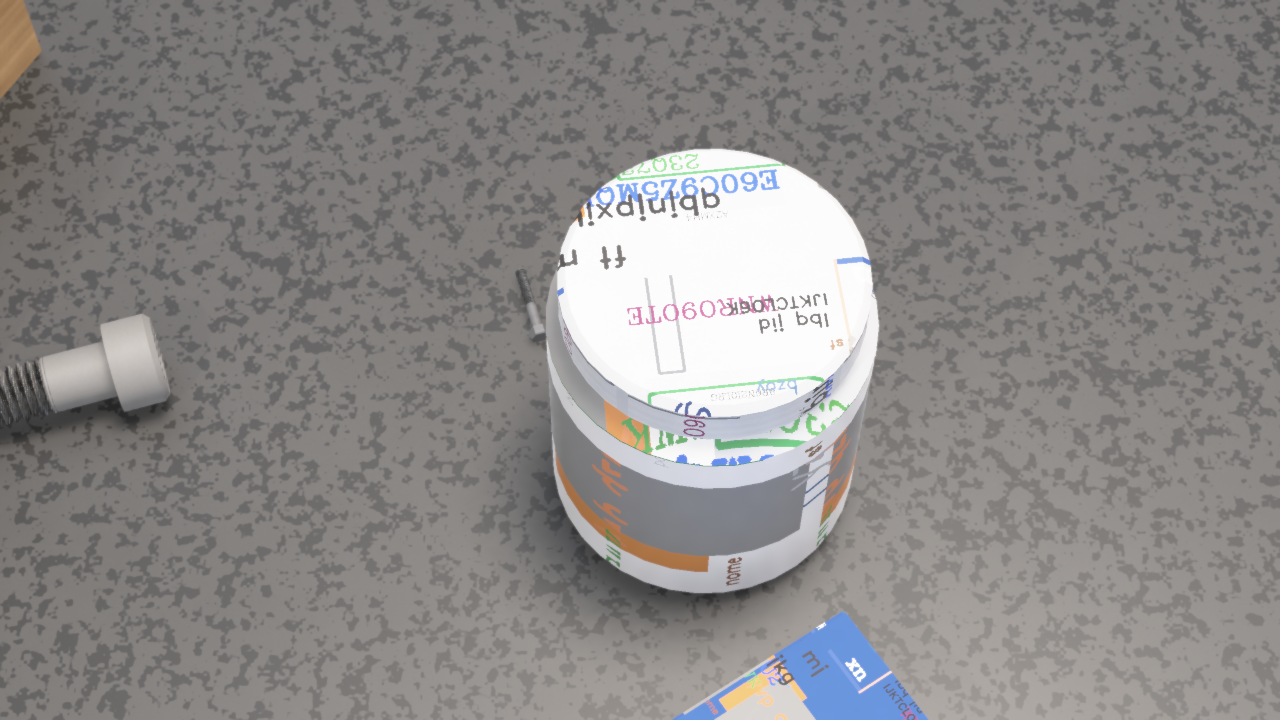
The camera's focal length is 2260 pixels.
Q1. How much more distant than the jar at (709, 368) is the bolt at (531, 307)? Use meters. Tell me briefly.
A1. About 0.119 meters.

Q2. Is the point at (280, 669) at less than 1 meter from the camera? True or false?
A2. true

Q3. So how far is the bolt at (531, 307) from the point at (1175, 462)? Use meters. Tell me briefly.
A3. Straight line: 0.184 meters.

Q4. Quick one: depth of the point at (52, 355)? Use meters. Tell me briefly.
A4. Roughly 0.615 meters.

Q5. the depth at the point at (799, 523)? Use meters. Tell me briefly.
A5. 0.575 meters, roughly.

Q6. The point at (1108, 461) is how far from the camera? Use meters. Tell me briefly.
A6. 0.621 meters, roughly.

